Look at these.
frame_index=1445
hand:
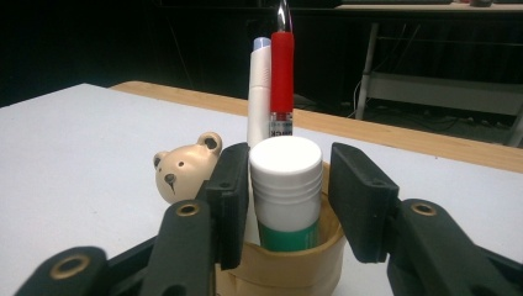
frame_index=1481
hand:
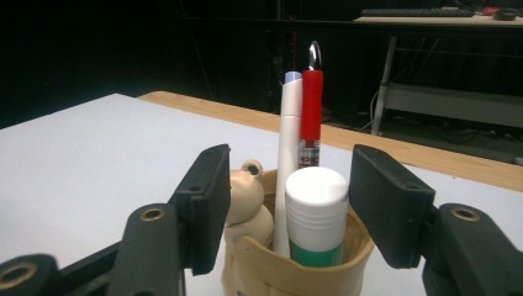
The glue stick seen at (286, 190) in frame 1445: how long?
0.036 metres

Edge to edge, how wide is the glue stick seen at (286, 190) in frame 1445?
0.020 metres

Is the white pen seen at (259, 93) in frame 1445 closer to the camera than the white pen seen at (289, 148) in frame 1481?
Yep

